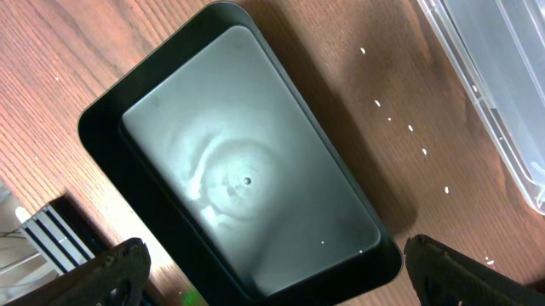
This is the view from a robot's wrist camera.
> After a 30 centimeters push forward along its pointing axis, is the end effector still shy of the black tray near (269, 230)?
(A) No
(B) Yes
A
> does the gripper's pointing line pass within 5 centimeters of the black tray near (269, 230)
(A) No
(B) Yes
A
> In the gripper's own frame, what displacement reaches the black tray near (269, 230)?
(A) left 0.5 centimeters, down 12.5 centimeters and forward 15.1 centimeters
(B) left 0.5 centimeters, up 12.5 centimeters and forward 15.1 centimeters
A
